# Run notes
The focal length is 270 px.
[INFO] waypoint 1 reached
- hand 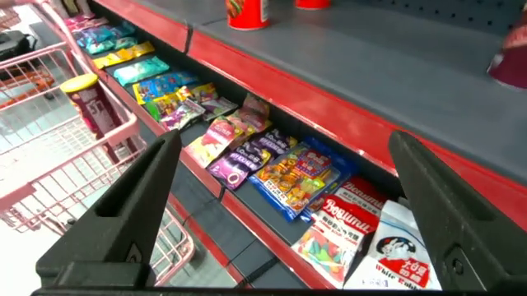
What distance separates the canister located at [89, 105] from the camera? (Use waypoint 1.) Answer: 53.4 centimetres.
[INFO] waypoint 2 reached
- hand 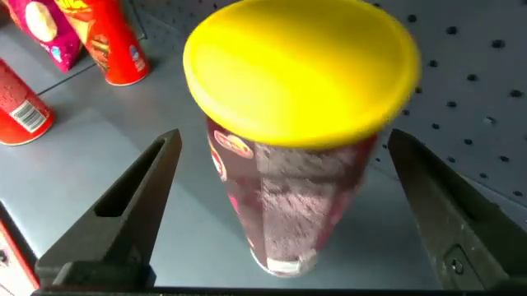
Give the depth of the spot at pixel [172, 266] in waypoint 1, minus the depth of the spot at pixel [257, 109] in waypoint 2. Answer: 98.2 centimetres.
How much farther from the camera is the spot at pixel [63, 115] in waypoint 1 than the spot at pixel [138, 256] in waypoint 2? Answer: 175.8 centimetres.
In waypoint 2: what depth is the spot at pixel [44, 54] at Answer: 45.5 centimetres.
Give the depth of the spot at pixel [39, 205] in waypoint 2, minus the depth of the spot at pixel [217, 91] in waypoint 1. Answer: -79.9 centimetres.
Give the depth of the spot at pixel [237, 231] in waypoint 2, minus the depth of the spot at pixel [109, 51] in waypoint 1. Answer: -103.7 centimetres.
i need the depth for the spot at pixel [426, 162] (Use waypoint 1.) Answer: 10.7 centimetres.
